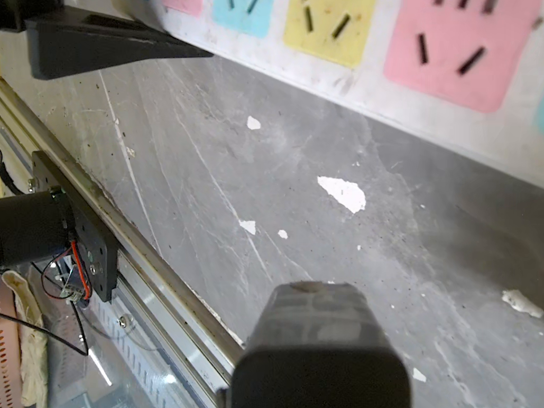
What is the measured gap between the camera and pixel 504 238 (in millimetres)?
112

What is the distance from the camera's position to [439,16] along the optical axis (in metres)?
0.086

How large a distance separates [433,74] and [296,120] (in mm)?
83

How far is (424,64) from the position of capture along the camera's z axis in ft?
0.297

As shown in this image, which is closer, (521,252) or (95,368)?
(521,252)

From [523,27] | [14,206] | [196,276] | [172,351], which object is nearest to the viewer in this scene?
[523,27]

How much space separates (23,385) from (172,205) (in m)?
0.763

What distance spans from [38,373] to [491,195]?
78.7cm

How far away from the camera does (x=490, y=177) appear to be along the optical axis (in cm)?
11.1

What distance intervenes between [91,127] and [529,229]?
34.6cm

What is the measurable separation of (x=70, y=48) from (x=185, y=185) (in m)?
0.106

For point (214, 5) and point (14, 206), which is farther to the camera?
point (14, 206)

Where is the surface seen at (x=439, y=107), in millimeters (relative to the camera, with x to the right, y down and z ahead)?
(45, -24, 90)

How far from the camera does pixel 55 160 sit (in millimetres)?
425

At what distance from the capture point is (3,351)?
2.338 feet

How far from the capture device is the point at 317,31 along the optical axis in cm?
11.3

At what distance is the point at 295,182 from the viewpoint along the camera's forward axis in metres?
0.175

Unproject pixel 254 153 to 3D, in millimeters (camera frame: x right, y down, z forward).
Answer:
(-8, -25, 192)

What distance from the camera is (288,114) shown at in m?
0.170

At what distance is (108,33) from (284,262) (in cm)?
13.0

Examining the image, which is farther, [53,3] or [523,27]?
[53,3]

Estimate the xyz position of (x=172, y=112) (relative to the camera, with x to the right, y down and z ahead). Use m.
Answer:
(-0.064, -0.057, 0.242)

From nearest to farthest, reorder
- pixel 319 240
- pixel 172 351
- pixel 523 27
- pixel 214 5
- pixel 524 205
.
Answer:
pixel 523 27 → pixel 524 205 → pixel 214 5 → pixel 319 240 → pixel 172 351
